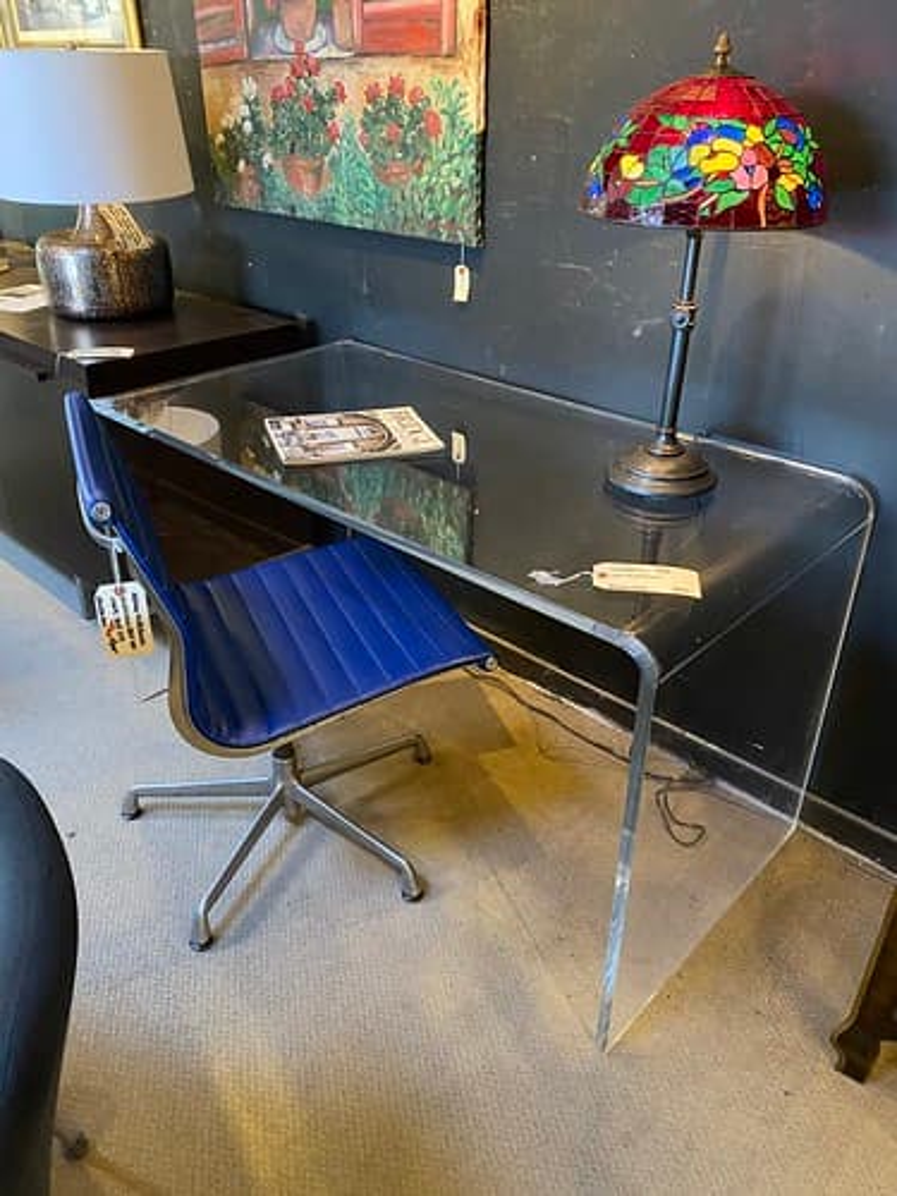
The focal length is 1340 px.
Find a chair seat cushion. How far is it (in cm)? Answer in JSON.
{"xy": [312, 639], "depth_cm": 200.9}
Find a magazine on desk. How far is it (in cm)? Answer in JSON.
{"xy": [352, 436], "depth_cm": 213.1}
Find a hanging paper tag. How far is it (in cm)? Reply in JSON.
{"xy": [647, 580], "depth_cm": 170.6}
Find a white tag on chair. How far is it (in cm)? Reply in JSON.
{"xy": [123, 618], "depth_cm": 194.2}
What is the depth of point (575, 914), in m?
2.080
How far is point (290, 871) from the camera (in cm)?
215.0
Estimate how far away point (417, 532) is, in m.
1.850
